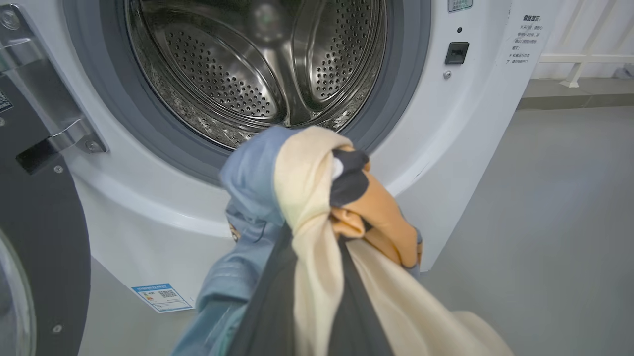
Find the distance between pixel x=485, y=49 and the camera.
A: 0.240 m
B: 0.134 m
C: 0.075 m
A

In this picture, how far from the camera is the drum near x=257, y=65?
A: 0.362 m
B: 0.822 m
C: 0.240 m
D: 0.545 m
D

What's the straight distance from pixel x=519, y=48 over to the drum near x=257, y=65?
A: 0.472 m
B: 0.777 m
A

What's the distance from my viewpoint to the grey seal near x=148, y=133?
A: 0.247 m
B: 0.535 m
A

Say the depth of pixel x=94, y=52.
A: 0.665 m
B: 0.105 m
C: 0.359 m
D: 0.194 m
D

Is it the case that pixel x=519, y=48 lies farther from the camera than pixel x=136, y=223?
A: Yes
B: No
B

